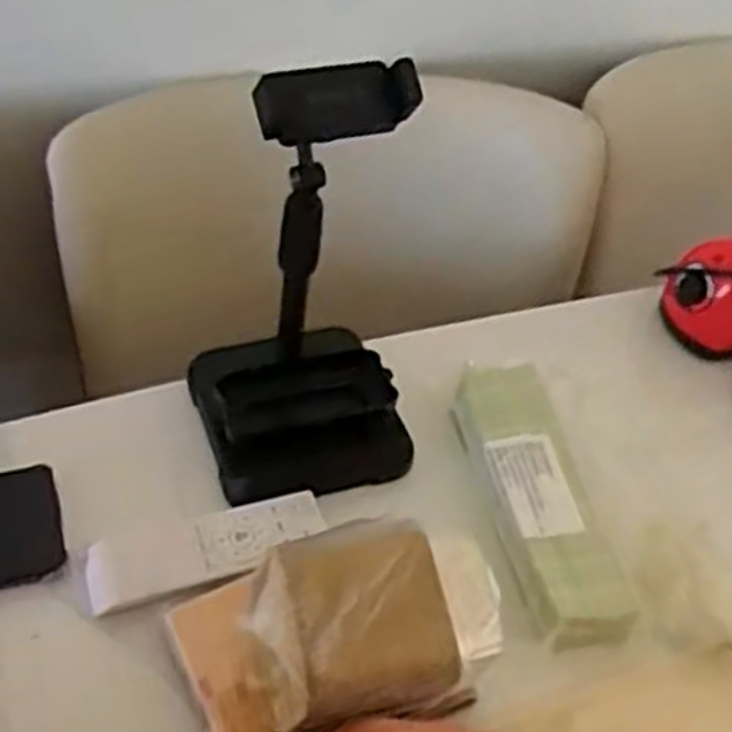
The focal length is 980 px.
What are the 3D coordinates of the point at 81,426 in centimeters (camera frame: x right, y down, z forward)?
(-18.1, 3.8, 61.8)

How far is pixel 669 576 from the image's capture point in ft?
1.92

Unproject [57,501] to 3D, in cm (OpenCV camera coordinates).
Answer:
(-18.8, 8.2, 59.3)

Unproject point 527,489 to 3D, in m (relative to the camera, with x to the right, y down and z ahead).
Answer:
(0.094, 0.071, 0.589)

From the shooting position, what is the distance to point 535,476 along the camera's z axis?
1.955 ft

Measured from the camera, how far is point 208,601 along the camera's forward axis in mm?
526

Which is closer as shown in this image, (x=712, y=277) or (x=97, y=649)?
(x=97, y=649)

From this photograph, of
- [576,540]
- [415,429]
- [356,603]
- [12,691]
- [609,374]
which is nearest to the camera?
[356,603]

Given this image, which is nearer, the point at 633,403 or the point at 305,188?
the point at 305,188

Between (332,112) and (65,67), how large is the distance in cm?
28.4

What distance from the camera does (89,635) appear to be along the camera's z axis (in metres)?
0.53

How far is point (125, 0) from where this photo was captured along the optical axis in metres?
0.58

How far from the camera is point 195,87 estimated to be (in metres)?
0.74

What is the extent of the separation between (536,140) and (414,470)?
0.936 feet

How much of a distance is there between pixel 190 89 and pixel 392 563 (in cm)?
43.3

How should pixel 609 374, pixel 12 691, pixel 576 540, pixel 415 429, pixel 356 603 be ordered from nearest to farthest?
pixel 356 603 < pixel 12 691 < pixel 576 540 < pixel 415 429 < pixel 609 374

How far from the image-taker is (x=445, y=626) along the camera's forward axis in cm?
46.2

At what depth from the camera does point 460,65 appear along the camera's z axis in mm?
824

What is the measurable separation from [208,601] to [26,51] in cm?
37.7

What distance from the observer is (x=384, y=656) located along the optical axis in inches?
17.65

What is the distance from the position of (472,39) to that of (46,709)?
575 mm

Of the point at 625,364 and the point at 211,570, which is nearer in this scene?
the point at 211,570

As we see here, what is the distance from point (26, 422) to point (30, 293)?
0.26 m
